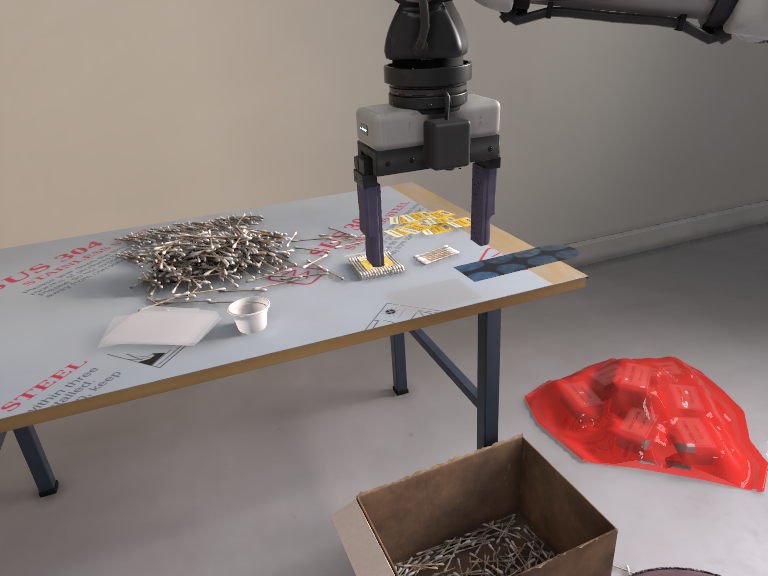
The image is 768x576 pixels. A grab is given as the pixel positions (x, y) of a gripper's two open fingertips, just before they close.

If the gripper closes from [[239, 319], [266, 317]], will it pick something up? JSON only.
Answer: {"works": false, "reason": "too_narrow"}

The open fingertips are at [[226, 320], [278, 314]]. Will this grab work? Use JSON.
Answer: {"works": true}

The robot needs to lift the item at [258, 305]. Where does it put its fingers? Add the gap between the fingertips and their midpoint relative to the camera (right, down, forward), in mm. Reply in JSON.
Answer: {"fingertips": [[222, 327], [280, 316]], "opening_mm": 75, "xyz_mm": [-173, 45, 732]}

